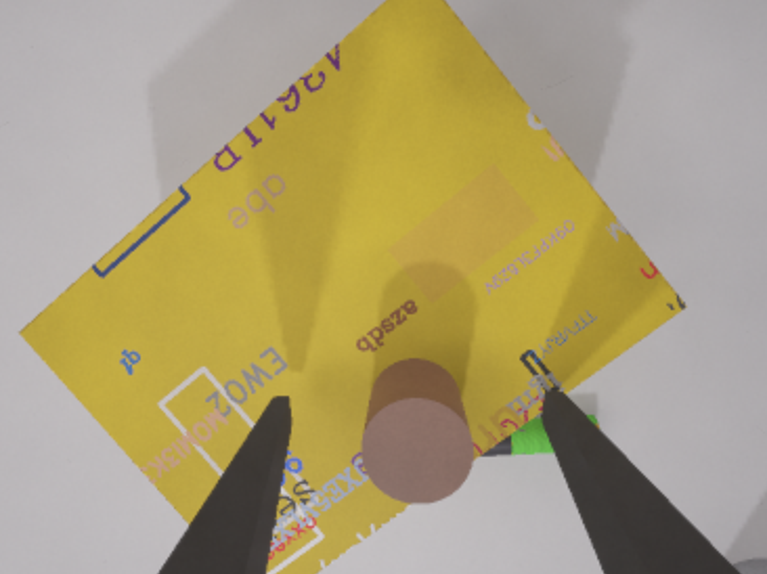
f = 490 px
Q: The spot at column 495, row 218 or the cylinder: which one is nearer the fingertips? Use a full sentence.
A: Among the spot at column 495, row 218 and the cylinder, the end effector's fingertips are closer to the cylinder.
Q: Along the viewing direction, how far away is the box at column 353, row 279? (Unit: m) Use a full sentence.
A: The box has a depth from the camera of 0.124 meters.
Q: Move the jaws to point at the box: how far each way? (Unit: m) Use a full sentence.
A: Relative to where the gripper currently aims, the box lies 0.015 meters to the left and 0.025 meters up.
